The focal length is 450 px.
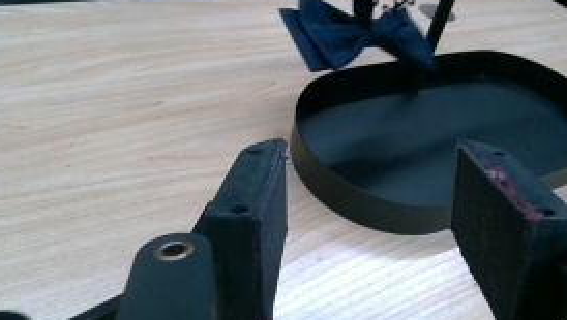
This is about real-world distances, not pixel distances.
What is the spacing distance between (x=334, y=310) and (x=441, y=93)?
0.827 ft

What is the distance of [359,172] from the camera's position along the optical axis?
12.74 inches

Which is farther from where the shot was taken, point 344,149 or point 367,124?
point 367,124

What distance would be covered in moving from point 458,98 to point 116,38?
1.041 feet

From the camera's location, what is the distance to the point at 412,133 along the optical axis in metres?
0.36

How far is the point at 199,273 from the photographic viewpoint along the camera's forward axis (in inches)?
2.57

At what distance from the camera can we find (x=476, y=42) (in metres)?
0.51

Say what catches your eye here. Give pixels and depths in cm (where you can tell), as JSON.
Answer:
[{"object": "tray", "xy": [468, 122], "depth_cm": 38.6}, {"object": "bow tie", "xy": [344, 38]}]

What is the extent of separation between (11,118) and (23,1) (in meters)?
1.59

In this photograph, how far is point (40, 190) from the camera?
0.28 metres

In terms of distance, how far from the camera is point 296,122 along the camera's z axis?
1.024 ft

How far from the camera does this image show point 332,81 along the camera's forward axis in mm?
363

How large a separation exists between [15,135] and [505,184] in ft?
1.05

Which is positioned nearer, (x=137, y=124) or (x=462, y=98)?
(x=137, y=124)

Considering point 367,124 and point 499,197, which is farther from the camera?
point 367,124

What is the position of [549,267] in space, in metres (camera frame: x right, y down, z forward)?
(0.043, 0.018, 0.069)

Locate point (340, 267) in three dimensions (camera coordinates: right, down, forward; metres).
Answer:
(0.035, 0.064, 0.268)

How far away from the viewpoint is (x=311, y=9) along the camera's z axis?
0.30m
